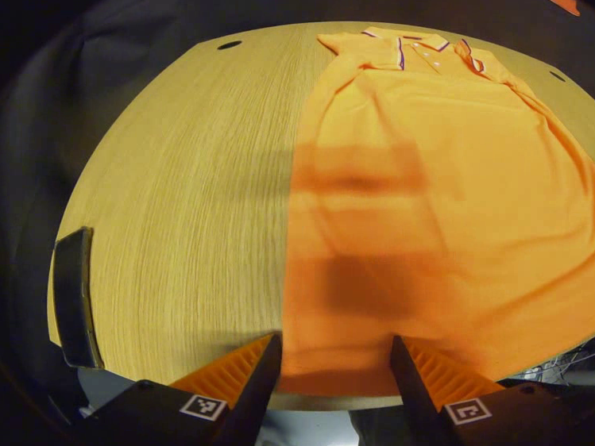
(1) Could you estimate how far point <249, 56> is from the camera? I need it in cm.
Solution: 34.8 cm
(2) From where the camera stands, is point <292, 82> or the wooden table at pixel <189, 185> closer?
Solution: the wooden table at pixel <189, 185>
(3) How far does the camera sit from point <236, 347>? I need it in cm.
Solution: 13.9 cm
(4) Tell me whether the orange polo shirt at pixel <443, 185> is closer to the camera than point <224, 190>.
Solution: yes
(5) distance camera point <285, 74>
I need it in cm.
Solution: 28.1 cm
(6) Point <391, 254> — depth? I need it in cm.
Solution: 15.0 cm
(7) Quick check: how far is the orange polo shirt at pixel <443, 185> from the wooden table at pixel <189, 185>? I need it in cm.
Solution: 20.6 cm
